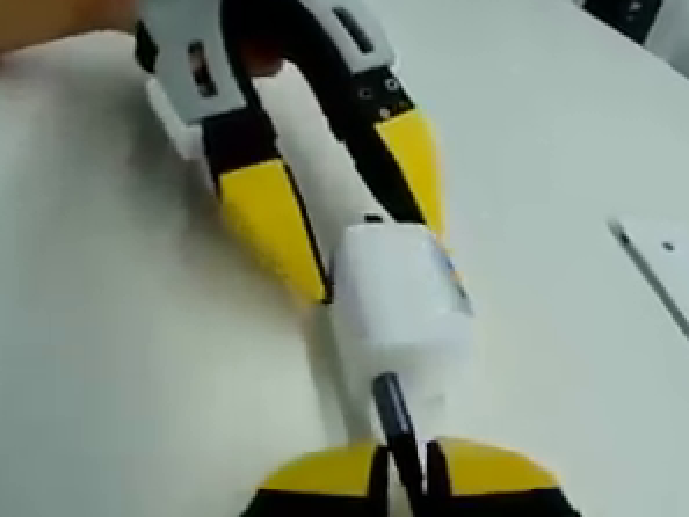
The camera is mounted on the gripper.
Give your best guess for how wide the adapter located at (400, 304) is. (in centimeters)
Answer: approximately 4.1 centimeters
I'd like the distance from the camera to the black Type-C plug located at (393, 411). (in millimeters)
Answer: approximately 128 millimeters
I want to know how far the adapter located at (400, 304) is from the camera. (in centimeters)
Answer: approximately 13.7 centimeters
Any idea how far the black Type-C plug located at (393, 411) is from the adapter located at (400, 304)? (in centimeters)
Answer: approximately 3.0 centimeters
